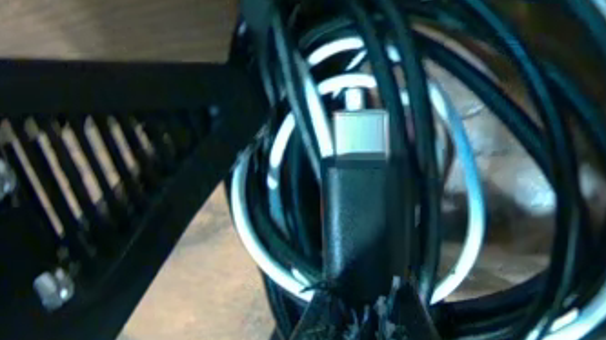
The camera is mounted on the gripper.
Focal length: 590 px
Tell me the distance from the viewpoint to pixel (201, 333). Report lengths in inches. I'd say 8.3 inches.
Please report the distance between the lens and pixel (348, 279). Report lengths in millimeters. That's 90 millimeters.
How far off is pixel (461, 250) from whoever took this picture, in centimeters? I'd estimate 13.8 centimeters.
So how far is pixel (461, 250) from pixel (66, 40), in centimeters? It's about 15.2 centimeters.
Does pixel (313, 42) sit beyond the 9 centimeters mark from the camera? yes
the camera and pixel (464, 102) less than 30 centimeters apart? yes
